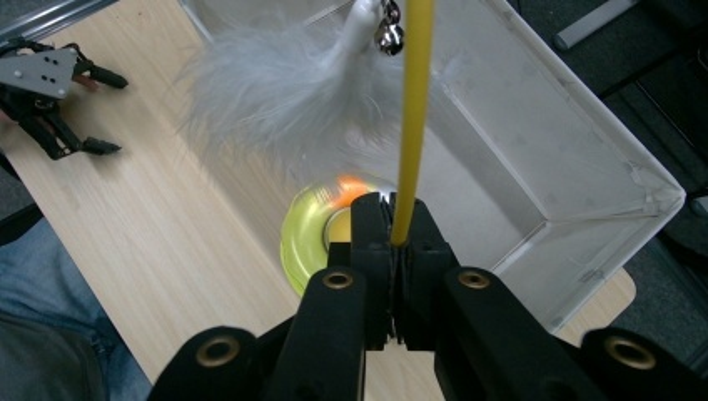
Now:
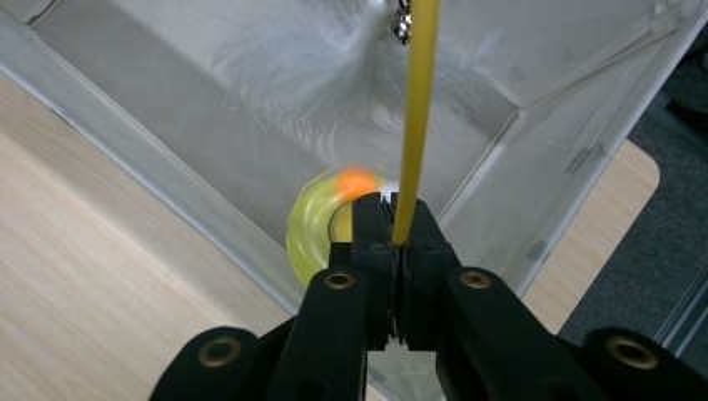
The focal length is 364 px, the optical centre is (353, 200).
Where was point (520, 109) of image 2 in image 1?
[547, 221]
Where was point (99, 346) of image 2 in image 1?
[213, 314]
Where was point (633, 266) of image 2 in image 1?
hidden
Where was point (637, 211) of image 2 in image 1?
[614, 315]
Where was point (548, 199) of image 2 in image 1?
[565, 294]
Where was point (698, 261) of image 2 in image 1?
hidden
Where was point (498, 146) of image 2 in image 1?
[527, 243]
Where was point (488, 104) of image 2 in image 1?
[526, 212]
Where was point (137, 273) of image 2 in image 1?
[253, 267]
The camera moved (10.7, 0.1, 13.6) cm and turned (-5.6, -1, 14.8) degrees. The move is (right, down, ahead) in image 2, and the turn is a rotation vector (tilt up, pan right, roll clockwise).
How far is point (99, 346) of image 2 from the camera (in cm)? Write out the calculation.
Same point in image 1: (213, 314)
Lens distortion: small
With the camera's turn undone = (213, 314) rotated by (5.6, 1, -14.8) degrees = (252, 306)
Parallax in x = 252 - 99 = 153 px
Pixels from centre = 252 - 353 = -101 px
Depth = (focal length * move right - pixels from centre * move ahead) / parallax = (364 * 10.7 - (-101) * 13.6) / 153 = (3894.8 - (-1373.6)) / 153 = 5268.4 / 153 = 34.4 cm
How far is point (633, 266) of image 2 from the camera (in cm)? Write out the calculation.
Same point in image 1: hidden, so can't triangulate
Depth by eye: about 108.6 cm
